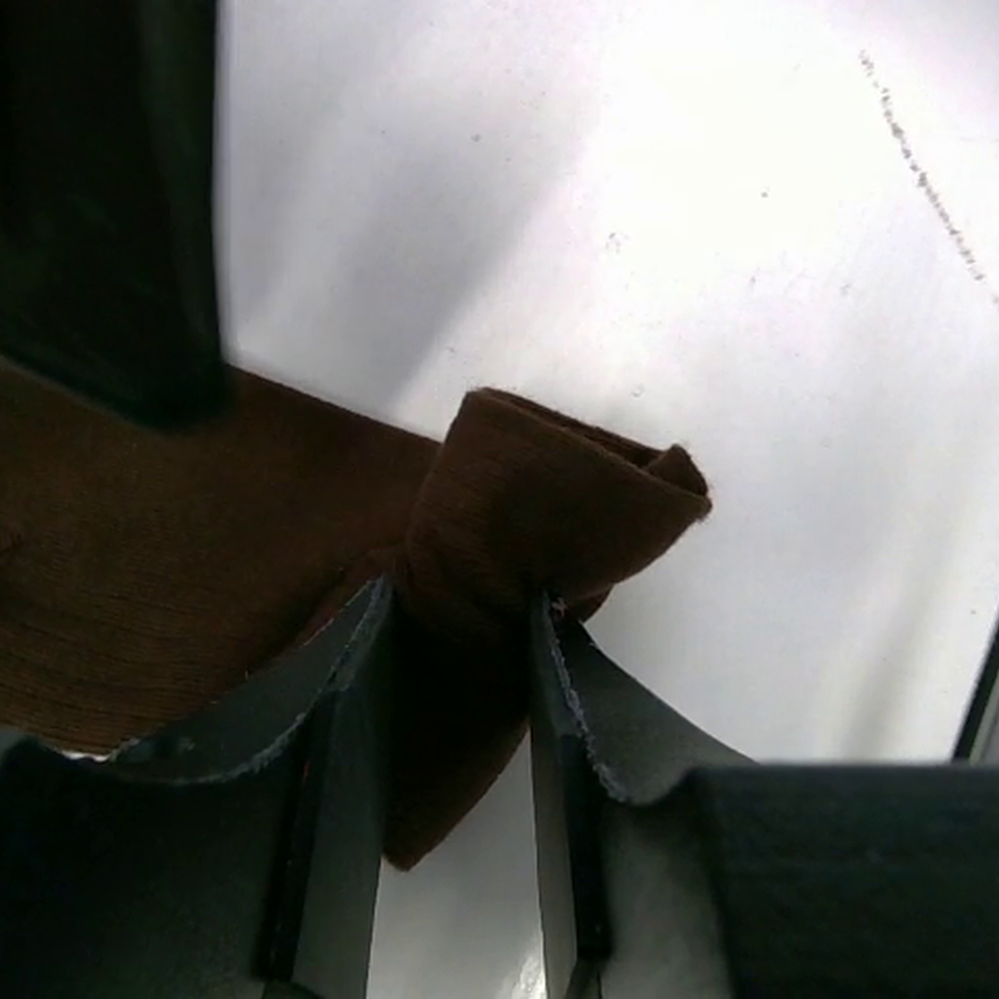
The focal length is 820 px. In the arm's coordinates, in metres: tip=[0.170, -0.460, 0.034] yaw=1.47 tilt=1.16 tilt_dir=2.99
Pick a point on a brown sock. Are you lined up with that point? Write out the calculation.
Brown sock: pixel (67, 573)
Where the gripper would land, going straight down: (468, 601)
Offset right in the picture ≈ -0.077 m
Offset up in the picture ≈ 0.005 m
Picture right, in the arm's axes = (cos(yaw), sin(yaw)) = (cos(1.47), sin(1.47)) = (0.101, 0.995)
Picture up, in the arm's axes = (-sin(yaw), cos(yaw)) = (-0.995, 0.101)
Move = offset right · picture right + offset up · picture up = -0.077 · (0.101, 0.995) + 0.005 · (-0.995, 0.101) = (-0.013, -0.076) m
Target = tip + move = (0.170, -0.460) + (-0.013, -0.076) = (0.157, -0.536) m
Length of the move = √((-0.013)² + (-0.076)²) = 0.077 m
Lined up (within 0.02 m)? 0.077 ≥ 0.02, so no
